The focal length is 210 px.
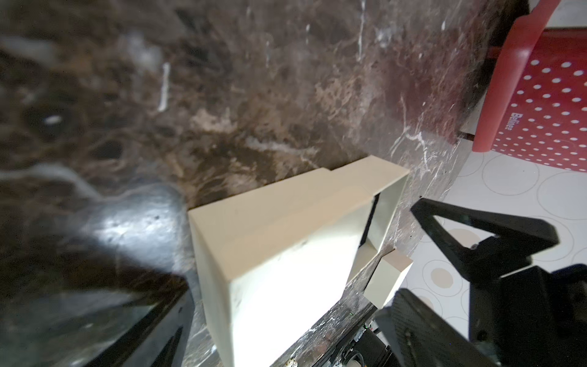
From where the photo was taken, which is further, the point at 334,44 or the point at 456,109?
the point at 456,109

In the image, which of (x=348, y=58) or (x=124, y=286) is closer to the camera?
(x=124, y=286)

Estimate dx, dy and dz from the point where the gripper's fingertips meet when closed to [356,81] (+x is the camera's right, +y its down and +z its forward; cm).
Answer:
(3.7, -10.4, 2.0)

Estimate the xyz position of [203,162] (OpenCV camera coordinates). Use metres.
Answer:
(-0.032, -0.007, 0.076)

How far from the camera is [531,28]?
0.723 feet

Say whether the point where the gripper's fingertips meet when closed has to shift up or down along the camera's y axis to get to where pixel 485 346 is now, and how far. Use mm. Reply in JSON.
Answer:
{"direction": "down", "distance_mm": 51}

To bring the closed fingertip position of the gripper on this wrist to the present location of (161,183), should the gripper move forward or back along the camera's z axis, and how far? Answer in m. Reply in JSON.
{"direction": "back", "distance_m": 0.025}

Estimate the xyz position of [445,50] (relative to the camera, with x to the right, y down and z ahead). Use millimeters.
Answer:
(132, -106, 175)

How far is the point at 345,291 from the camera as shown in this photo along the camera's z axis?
291 mm

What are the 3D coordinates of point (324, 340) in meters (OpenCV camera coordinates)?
(0.056, 0.244, 0.340)

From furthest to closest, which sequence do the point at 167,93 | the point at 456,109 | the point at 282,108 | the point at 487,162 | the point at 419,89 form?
the point at 487,162 > the point at 456,109 > the point at 419,89 > the point at 282,108 > the point at 167,93

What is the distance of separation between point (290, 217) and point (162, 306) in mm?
61

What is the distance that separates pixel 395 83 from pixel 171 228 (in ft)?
0.521

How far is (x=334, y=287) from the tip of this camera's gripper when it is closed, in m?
0.038

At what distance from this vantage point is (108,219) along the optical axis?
0.064 meters

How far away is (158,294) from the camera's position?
3.45 inches

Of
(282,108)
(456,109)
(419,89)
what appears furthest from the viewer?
(456,109)

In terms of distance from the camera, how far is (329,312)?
282 millimetres

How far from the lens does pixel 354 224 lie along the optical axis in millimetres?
101

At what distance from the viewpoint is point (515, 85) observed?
26.3 centimetres

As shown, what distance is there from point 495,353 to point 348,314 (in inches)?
10.79

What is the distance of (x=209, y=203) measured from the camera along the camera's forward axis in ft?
0.281

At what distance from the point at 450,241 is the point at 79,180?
0.747ft

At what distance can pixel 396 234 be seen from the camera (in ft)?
1.186

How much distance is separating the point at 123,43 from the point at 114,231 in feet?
0.170

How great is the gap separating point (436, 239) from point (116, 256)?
21.1 centimetres

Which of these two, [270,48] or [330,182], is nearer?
[270,48]
